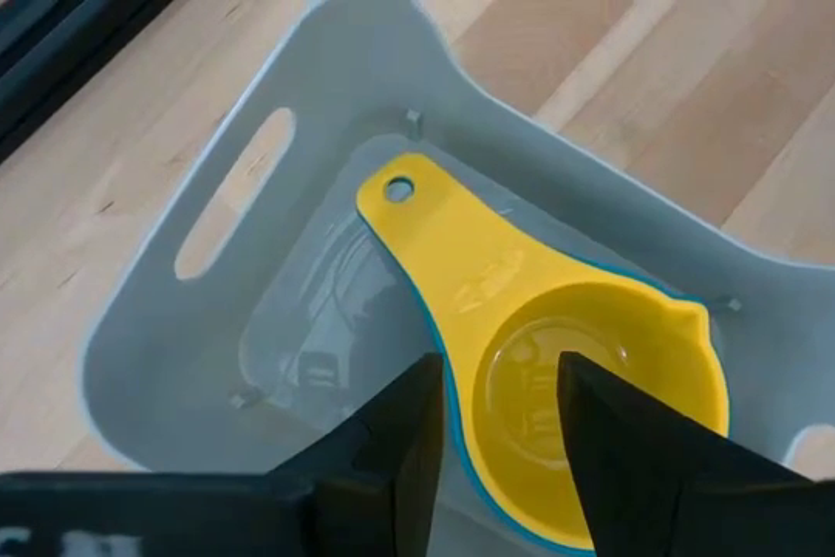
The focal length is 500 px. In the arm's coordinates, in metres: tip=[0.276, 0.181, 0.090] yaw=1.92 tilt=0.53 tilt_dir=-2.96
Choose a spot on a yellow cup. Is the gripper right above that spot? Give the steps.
Yellow cup: at (521, 304)
Going straight down, the gripper lands at: (475, 370)
Gap right in the image ≈ 0.014 m
Gap up in the image ≈ 0.020 m
Image right, in the arm's axes = (cos(yaw), sin(yaw)) = (cos(1.92), sin(1.92)) = (-0.342, 0.940)
Image up, in the arm's axes = (-sin(yaw), cos(yaw)) = (-0.940, -0.342)
Move = gap right × image right + gap up × image up = 0.014 × (-0.342, 0.940) + 0.020 × (-0.940, -0.342) = (-0.024, 0.006) m
Target = tip + move = (0.276, 0.181) + (-0.024, 0.006) = (0.252, 0.187) m
Distance to move = √((-0.024)² + 0.006²) = 0.025 m
Lined up (within 0.02 m)? 0.025 ≥ 0.02, so no
